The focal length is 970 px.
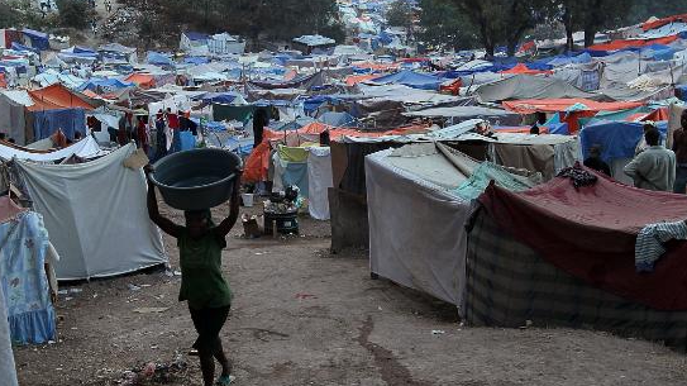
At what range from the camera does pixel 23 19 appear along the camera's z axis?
62723mm

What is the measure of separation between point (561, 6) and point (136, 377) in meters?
43.8

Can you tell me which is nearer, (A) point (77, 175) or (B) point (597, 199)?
(B) point (597, 199)

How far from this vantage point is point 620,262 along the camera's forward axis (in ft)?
22.1

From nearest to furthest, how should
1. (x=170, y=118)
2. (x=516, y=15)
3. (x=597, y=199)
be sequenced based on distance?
(x=597, y=199)
(x=170, y=118)
(x=516, y=15)

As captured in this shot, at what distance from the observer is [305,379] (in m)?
6.14

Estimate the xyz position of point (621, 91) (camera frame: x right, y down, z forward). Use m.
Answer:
(6.41, -2.34, 22.72)

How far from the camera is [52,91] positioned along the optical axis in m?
23.7

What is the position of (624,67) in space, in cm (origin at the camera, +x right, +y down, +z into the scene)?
(803, -359, 2817)

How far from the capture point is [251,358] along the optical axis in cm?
682

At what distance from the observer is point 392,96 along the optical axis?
23.5m

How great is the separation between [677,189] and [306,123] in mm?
12658

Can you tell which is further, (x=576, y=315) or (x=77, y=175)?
(x=77, y=175)

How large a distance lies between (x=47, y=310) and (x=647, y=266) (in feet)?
16.2

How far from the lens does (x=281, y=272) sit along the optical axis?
10976mm

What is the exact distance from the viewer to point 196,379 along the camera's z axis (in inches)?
248

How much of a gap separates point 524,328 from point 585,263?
26.7 inches

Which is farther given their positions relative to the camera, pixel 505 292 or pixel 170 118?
pixel 170 118

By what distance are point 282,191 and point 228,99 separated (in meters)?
11.6

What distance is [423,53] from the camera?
65731mm

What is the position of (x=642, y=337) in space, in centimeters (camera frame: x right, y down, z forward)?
(201, 97, 669)

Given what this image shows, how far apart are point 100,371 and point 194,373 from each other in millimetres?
915

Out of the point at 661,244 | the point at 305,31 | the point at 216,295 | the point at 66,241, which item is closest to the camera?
the point at 216,295
